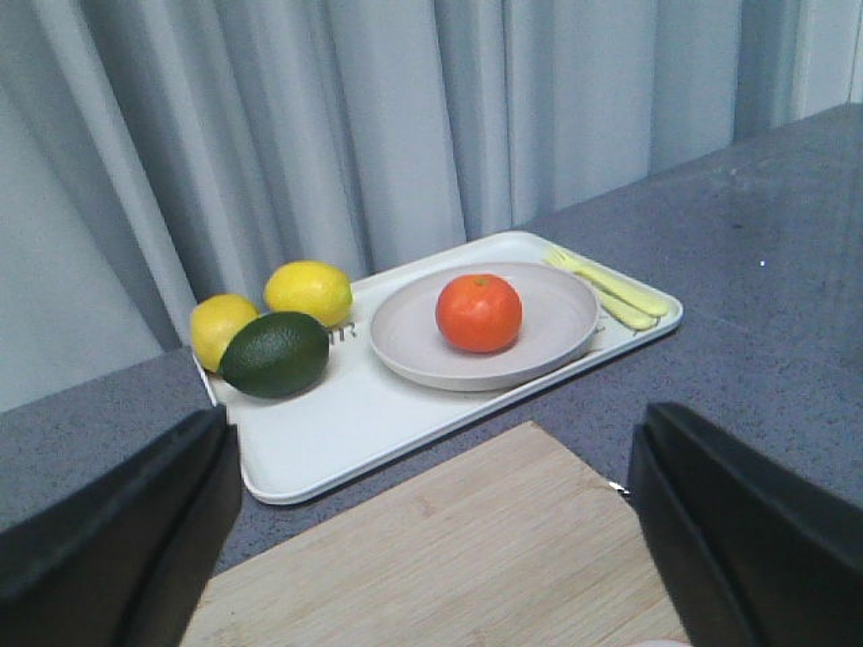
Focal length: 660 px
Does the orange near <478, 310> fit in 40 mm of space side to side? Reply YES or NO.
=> NO
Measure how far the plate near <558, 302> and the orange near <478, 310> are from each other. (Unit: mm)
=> 116
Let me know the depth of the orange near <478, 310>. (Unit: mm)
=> 518
